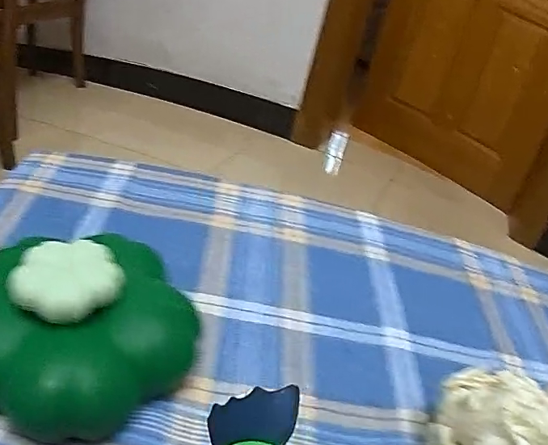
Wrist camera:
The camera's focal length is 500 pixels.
<question>Find the distance between pixel (540,344) and the camera.</question>
<answer>24.4 centimetres</answer>
<question>Find the distance between pixel (266,291) and the camera.</question>
<answer>22.9 centimetres</answer>
<question>Find the distance between pixel (342,51) and the camera.</question>
<answer>172.9 centimetres</answer>
<question>Find the distance between pixel (78,431) and the camera.</question>
<answer>13.7 centimetres</answer>
<question>Find the distance between pixel (147,8) and the camera.</question>
<answer>185.5 centimetres</answer>
